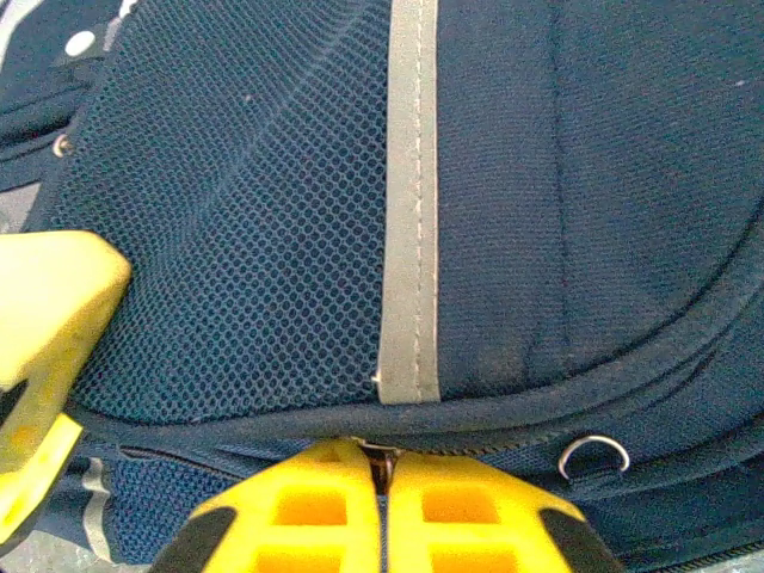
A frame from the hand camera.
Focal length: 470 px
The distance from the fingertips to the bag at pixel (444, 227) is 4.7 cm.
